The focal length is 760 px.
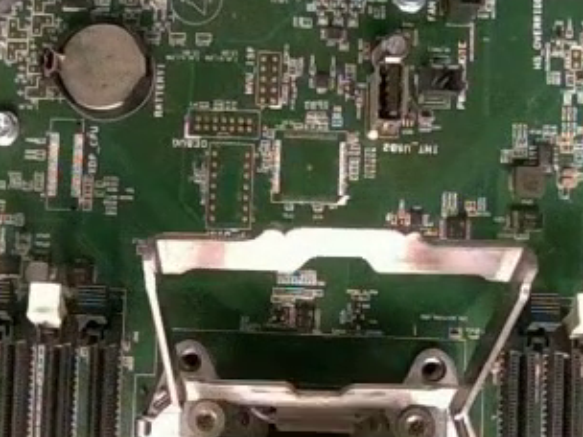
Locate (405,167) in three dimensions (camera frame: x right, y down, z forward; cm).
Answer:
(2.7, -1.2, 17.9)

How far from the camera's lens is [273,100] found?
18.0 centimetres

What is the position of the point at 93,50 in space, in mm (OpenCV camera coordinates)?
(-46, -38, 174)

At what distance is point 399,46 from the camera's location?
0.559ft

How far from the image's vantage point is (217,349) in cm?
17.4

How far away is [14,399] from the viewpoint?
16.8cm

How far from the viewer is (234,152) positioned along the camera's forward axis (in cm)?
17.9

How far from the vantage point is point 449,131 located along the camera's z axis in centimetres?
18.1

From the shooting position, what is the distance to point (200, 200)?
0.581 ft

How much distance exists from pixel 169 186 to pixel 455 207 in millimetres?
67

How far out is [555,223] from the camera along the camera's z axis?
0.179 metres

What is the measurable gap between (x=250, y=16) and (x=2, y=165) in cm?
6.8

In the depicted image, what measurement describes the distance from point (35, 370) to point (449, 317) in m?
0.096

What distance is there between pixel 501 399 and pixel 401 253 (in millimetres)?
40

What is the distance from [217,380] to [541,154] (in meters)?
0.092

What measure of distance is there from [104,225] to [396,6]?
3.40 inches

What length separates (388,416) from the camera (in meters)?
0.161

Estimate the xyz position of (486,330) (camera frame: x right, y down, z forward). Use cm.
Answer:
(4.5, 2.6, 17.5)
